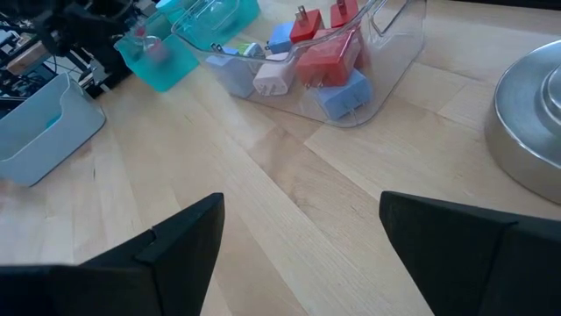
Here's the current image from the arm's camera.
greater camera distance (pixel 545,202, pixel 28,197) ... Pixel 28,197.
greater camera distance (pixel 92,106, pixel 462,262) ... Pixel 92,106.
greater camera distance (pixel 260,121, pixel 58,40) ... Pixel 58,40.
